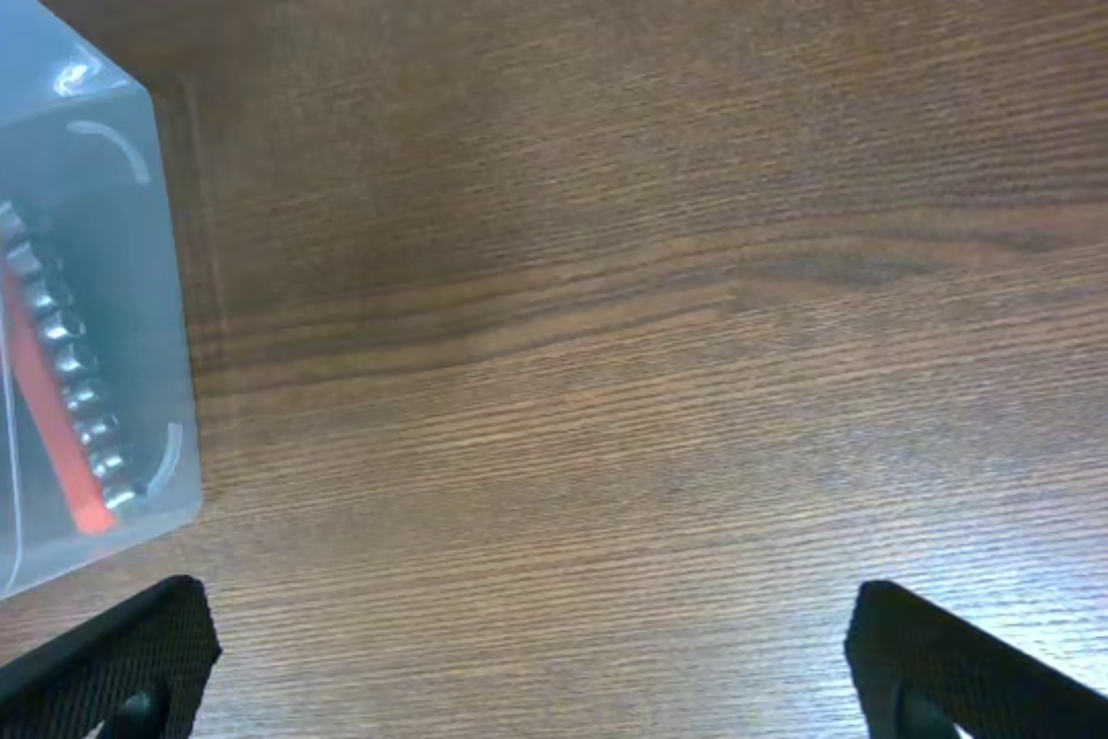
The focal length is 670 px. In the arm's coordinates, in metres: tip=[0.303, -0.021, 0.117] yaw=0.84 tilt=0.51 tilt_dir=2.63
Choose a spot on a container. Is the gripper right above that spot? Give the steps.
Container: pixel (11, 113)
Going straight down, the gripper lands at: (570, 498)
Offset right in the picture ≈ -0.212 m
Offset up in the picture ≈ 0.140 m
Picture right, in the arm's axes = (cos(yaw), sin(yaw)) = (cos(0.84), sin(0.84)) = (0.667, 0.745)
Picture up, in the arm's axes = (-sin(yaw), cos(yaw)) = (-0.745, 0.667)
Move = offset right × picture right + offset up × picture up = -0.212 × (0.667, 0.745) + 0.140 × (-0.745, 0.667) = (-0.246, -0.065) m
Target = tip + move = (0.303, -0.021) + (-0.246, -0.065) = (0.057, -0.086) m
Distance to move = √((-0.246)² + (-0.065)²) = 0.254 m
Lined up (within 0.02 m)? 0.254 ≥ 0.02, so no
